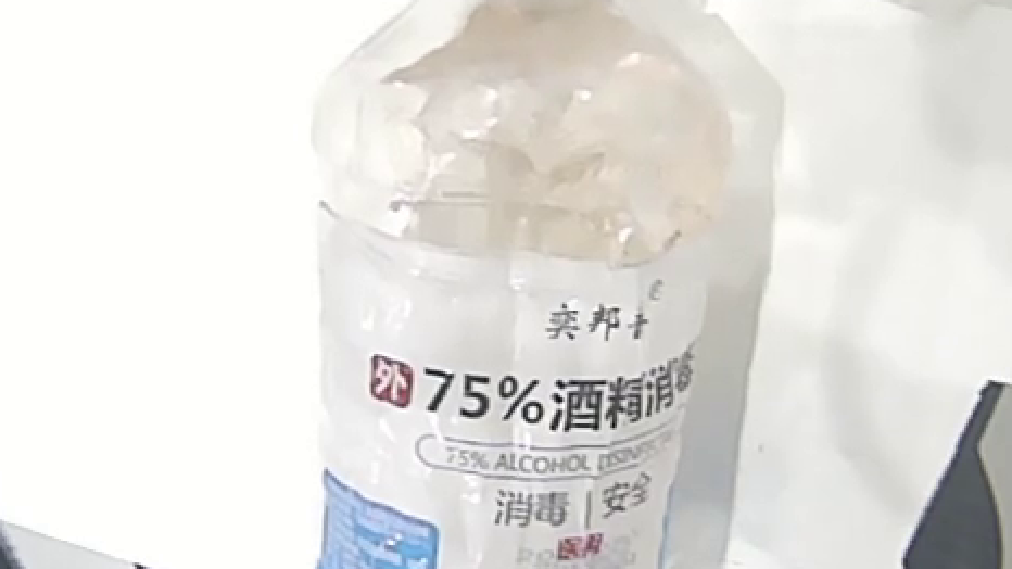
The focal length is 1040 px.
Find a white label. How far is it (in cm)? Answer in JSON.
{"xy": [498, 407], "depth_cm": 15.2}
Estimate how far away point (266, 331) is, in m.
0.245
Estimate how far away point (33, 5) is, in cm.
24.2
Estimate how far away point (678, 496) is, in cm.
21.2
